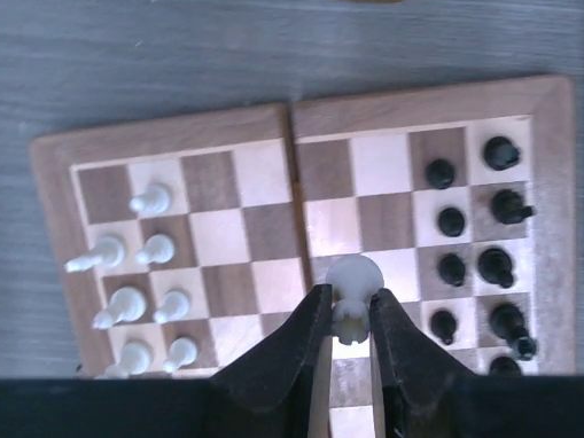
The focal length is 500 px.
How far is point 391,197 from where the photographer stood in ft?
0.852

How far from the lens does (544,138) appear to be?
9.45 inches

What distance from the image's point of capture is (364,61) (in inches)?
10.81

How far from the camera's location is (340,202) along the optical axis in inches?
10.43

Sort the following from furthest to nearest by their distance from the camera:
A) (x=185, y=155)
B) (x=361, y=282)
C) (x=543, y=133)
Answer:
(x=185, y=155) → (x=543, y=133) → (x=361, y=282)

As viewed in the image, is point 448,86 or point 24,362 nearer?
point 448,86

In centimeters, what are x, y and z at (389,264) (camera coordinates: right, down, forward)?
(5.4, 2.5, 26.6)

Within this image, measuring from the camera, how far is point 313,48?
27.9 cm

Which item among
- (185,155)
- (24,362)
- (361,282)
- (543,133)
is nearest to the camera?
(361,282)

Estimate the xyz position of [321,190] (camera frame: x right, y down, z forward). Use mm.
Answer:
(17, -15, 265)

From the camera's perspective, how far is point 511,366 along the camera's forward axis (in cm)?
25.9

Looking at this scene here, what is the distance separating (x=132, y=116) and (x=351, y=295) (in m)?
0.214

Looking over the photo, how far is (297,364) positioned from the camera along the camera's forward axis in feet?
0.277

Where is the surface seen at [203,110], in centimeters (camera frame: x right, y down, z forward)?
(-4.9, -6.2, 29.7)

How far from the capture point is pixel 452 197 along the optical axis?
0.254 meters

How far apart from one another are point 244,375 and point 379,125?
19.7 cm

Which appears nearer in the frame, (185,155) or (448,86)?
(448,86)

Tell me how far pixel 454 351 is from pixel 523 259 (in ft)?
0.211

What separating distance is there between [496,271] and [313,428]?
0.194 m

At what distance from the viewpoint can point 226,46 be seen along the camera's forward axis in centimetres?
28.8

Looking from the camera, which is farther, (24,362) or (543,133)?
(24,362)

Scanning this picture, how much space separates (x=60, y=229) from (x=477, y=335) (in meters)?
0.243

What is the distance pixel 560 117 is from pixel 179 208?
20.6 centimetres
